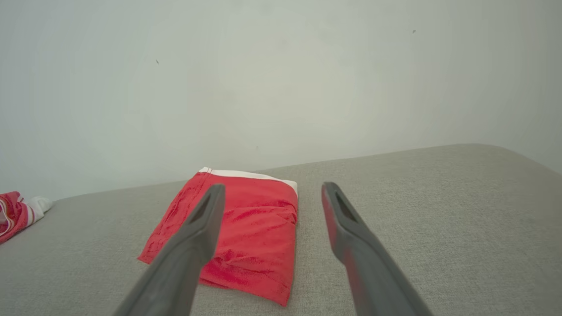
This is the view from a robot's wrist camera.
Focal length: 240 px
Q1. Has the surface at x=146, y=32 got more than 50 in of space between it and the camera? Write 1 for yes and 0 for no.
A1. 0

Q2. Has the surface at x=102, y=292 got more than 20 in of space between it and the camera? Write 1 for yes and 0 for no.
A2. 0

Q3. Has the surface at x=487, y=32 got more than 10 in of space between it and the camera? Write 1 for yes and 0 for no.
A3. 1

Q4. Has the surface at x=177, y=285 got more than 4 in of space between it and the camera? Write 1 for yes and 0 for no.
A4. 0

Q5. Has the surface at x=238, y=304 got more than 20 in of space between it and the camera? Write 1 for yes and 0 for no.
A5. 0

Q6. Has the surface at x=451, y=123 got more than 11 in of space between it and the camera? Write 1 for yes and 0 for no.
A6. 1

